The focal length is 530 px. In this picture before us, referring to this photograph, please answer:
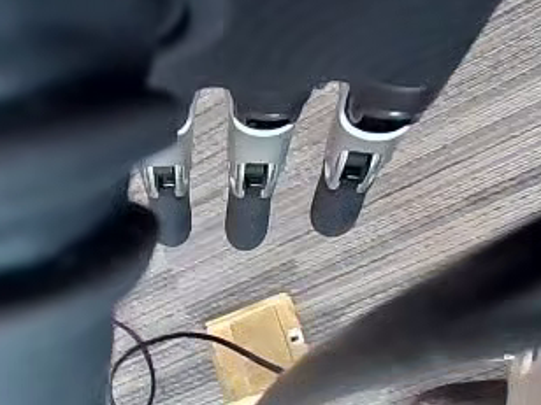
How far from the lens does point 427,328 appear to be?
2.03 inches

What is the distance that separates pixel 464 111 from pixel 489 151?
0.164 feet

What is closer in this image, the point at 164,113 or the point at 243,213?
the point at 164,113

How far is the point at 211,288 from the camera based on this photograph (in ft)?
2.04

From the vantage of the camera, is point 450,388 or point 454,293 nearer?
point 454,293

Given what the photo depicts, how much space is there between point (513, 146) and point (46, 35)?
60.3 centimetres

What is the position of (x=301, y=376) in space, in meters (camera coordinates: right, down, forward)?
(0.005, 0.027, 0.082)

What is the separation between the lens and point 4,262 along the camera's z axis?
4.7 centimetres

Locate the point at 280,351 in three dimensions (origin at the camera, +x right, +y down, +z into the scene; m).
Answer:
(0.012, 0.169, 0.591)

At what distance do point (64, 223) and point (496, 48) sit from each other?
2.079 ft

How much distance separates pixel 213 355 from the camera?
60.5 cm

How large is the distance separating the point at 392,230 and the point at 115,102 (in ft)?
1.85

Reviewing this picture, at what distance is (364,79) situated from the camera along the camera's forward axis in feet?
0.27

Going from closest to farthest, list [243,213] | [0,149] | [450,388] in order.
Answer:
1. [0,149]
2. [243,213]
3. [450,388]

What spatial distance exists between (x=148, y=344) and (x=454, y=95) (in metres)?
0.44

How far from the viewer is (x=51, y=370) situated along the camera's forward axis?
5.4 cm

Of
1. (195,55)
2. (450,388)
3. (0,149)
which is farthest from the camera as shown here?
(450,388)

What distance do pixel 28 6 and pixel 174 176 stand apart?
0.360 feet

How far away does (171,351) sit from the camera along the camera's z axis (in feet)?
2.02

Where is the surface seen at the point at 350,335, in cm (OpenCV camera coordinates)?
(1.0, 1.6, 6.5)

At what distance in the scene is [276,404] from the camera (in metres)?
0.10

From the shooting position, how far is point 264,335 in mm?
599

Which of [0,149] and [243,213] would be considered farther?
[243,213]
